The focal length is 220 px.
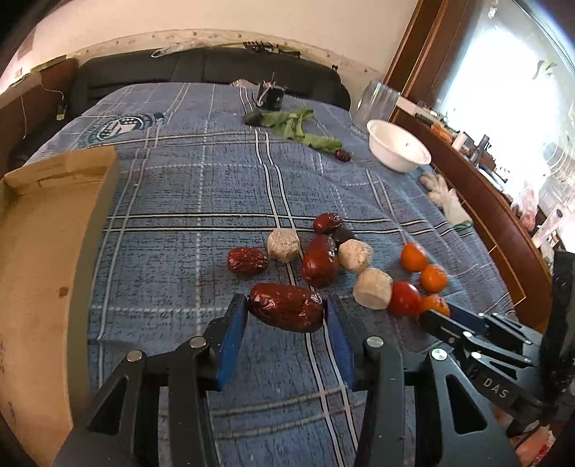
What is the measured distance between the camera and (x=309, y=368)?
0.417 ft

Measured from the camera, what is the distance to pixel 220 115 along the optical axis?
0.34 meters

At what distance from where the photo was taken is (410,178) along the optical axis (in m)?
0.38

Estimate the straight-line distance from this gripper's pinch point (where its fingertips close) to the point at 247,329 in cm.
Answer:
3.4

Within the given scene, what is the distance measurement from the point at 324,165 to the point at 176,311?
0.818 feet

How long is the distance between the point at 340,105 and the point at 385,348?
4.643 ft

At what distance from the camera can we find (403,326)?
6.53 inches

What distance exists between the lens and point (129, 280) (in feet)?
0.42

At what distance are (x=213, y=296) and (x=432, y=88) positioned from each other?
4.556 ft

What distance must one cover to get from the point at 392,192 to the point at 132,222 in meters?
0.32

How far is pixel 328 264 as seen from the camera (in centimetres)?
15.6

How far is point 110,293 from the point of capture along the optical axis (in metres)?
0.12

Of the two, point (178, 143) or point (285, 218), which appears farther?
point (178, 143)

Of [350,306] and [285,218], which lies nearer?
[350,306]

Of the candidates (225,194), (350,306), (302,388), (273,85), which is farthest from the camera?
(273,85)

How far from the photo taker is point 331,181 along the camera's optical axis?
11.14 inches

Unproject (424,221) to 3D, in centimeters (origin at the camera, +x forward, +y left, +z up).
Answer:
(27.1, -19.6, 2.9)

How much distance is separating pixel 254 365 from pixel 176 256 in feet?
0.32

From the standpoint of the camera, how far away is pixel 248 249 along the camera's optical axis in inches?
6.11

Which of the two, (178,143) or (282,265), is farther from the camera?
(178,143)

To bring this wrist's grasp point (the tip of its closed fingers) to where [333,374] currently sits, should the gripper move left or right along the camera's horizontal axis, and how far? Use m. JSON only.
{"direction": "right", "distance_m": 0.032}

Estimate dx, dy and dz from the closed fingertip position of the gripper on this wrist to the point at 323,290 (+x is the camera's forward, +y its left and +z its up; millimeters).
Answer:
(40, -30, -4)

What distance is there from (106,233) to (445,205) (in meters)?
0.49

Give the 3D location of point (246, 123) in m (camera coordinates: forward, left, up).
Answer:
(0.329, 0.067, 0.199)

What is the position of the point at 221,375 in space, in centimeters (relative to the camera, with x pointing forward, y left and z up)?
(6.5, 2.3, -4.7)

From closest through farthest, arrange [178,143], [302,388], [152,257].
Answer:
[302,388] < [152,257] < [178,143]

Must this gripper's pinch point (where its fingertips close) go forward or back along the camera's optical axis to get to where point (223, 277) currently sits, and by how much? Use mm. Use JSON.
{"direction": "forward", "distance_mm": 24}
